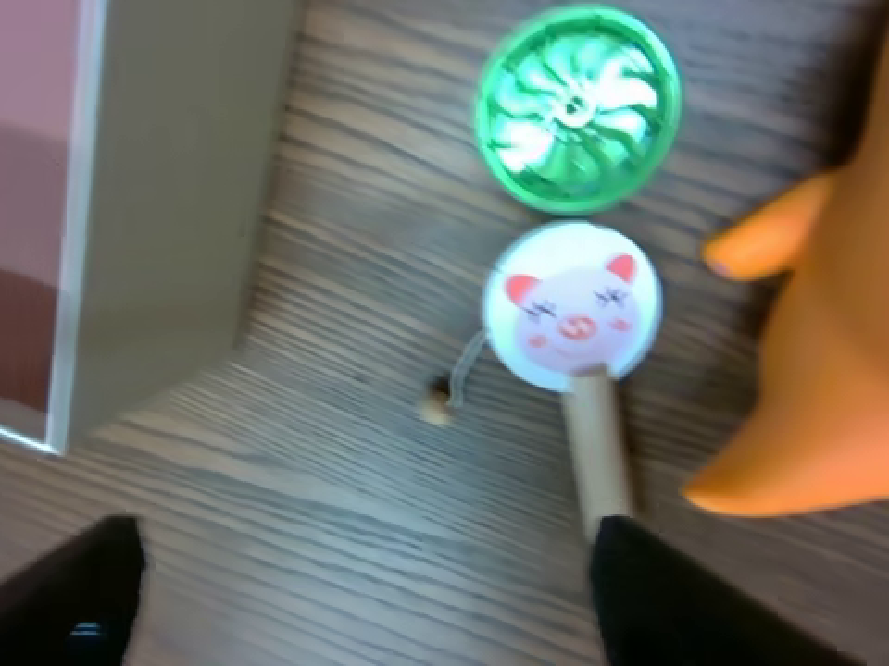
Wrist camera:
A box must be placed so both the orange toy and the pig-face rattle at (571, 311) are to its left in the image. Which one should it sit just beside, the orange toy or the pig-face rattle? the orange toy
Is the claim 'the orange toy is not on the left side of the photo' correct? yes
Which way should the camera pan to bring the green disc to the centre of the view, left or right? right
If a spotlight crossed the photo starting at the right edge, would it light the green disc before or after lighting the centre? before
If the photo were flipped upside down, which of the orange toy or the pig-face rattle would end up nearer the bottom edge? the pig-face rattle
